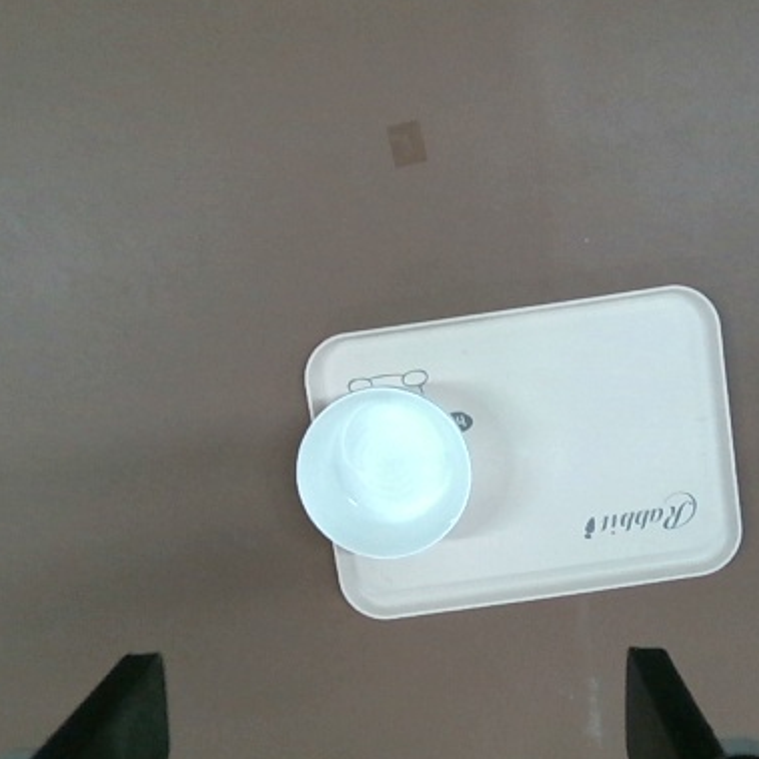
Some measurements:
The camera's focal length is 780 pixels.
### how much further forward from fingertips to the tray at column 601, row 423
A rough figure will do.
414 mm

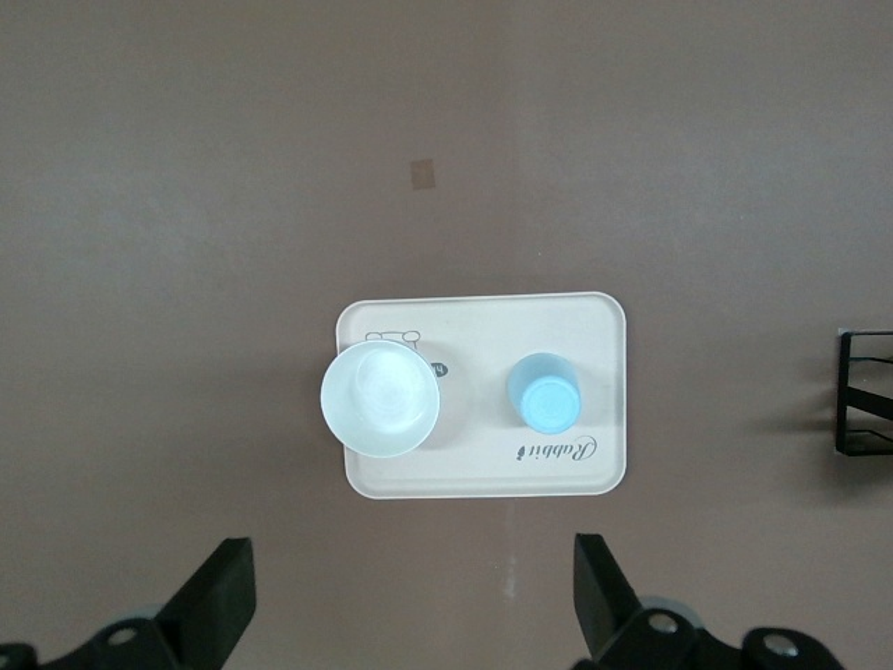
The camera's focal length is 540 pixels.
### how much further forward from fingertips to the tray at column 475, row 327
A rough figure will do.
417 mm

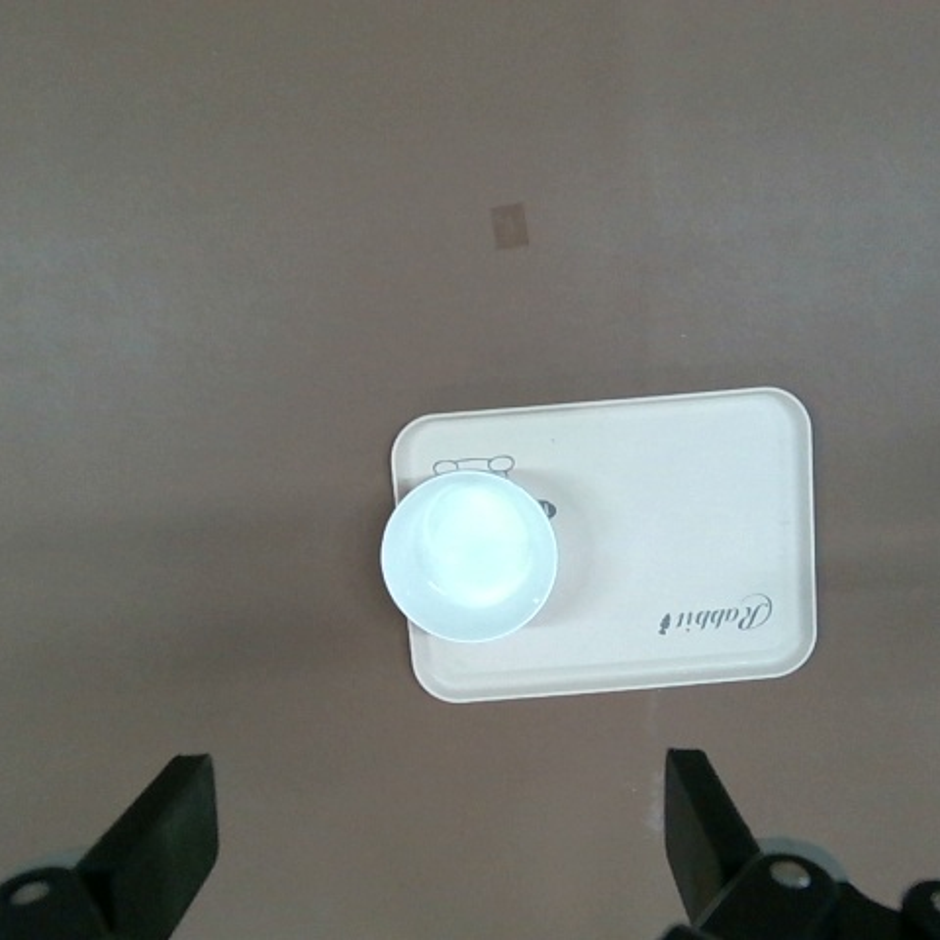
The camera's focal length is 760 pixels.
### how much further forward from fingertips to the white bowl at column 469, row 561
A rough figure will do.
387 mm

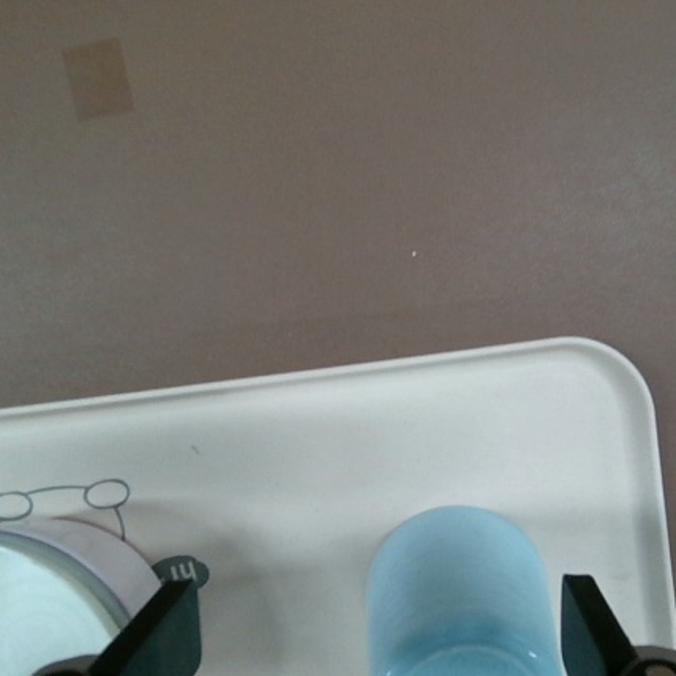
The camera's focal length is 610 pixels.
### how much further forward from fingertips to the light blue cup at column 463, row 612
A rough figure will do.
5 mm

